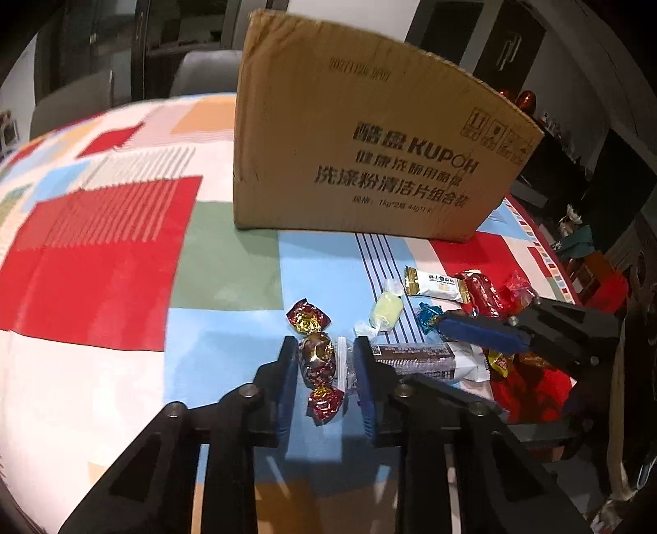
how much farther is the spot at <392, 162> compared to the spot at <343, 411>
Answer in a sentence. Subtracting the depth of the spot at <343, 411> from that of the spot at <392, 162> gives 1.0 inches.
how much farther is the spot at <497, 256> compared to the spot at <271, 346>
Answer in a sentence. Subtracting the depth of the spot at <271, 346> from that of the spot at <497, 256> gives 4.6 inches.
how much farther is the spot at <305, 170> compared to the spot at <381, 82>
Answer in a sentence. Subtracting the depth of the spot at <381, 82> from that of the spot at <305, 170> gives 1.8 inches.
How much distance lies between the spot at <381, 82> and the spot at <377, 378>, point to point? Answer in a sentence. From the spot at <381, 82> to the spot at <377, 378> it is 5.5 inches.
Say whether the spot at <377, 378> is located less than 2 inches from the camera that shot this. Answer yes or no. No.
